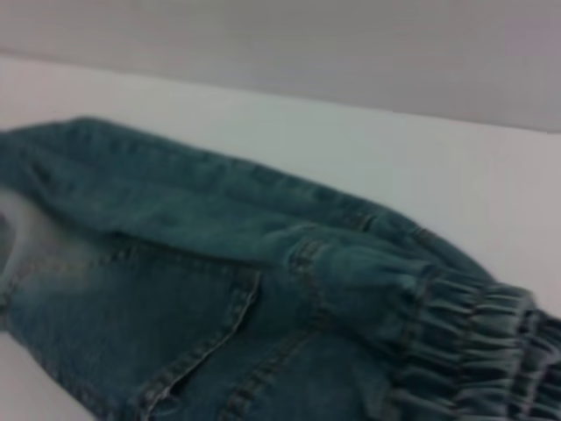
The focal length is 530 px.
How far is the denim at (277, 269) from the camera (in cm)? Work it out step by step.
Real span ≈ 26.6 cm
Edge pixels: (17, 269), (483, 269)
Apparent span = 483 - 17 = 466 px
Depth = focal length * real span / apparent span = 530 * 26.6 / 466 = 30.3 cm
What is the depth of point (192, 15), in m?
0.416
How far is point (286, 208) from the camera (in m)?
0.325
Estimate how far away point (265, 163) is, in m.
0.382
